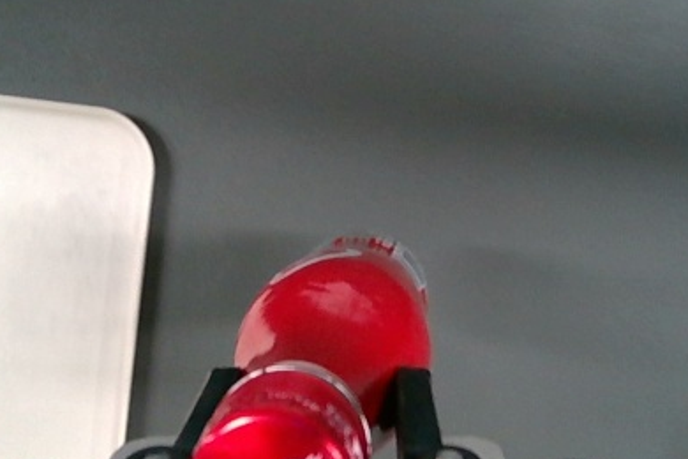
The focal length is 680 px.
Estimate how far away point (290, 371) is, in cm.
11.7
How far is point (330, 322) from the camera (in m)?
0.151
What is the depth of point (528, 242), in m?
0.418
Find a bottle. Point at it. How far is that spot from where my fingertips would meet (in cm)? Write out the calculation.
Where the fingertips would meet: pixel (309, 407), depth ~ 15.5 cm
Bottle: pixel (325, 341), depth ~ 14.5 cm
Forward = object depth - fingertip depth = 14.5 - 15.5 = -1.0 cm
Right of the fingertips ~ 0.4 cm
Down from the fingertips ~ -1.8 cm
Total distance = sqrt(forward**2 + right**2 + down**2) = sqrt((-1.0)**2 + 0.4**2 + (-1.8)**2) = 2.1 cm
